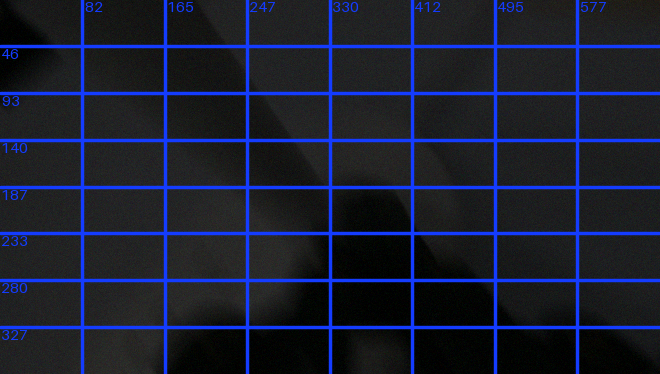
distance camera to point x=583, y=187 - 127 mm.
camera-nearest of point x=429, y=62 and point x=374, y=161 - Point x=374, y=161.
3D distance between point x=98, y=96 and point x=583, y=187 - 358 mm.
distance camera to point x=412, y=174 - 123 mm.
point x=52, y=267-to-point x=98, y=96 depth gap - 89 mm.
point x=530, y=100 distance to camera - 152 mm.
